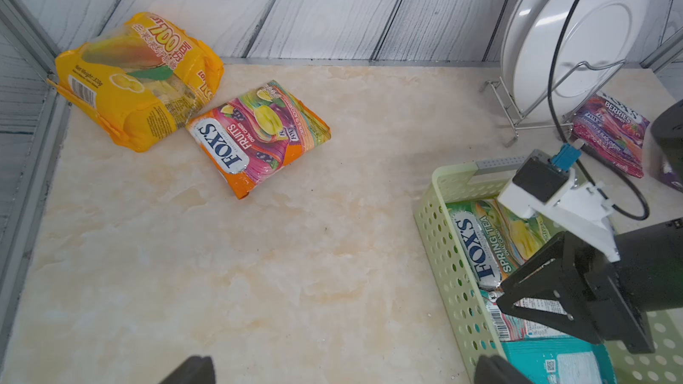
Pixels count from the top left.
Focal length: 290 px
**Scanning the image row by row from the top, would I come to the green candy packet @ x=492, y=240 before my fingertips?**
Yes.

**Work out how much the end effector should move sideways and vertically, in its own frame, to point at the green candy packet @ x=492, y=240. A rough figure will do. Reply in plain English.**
The in-plane displacement from the gripper axis to the green candy packet @ x=492, y=240 amounts to 20 centimeters right and 12 centimeters down.

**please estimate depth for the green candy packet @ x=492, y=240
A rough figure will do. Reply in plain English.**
The camera is 36 centimeters from the green candy packet @ x=492, y=240.

